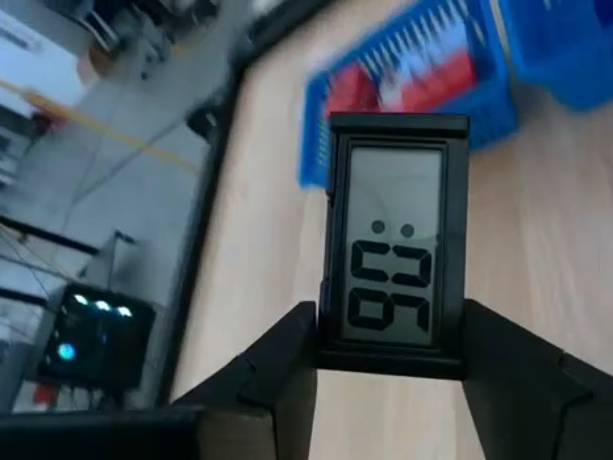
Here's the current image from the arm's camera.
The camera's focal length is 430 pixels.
A gripper closing on the small black digital clock needs an opening of about 0.031 meters.
Based on the photo, the length of the small black digital clock is estimated at 0.058 meters.
The small black digital clock lies at roughly 0.096 meters from the camera.
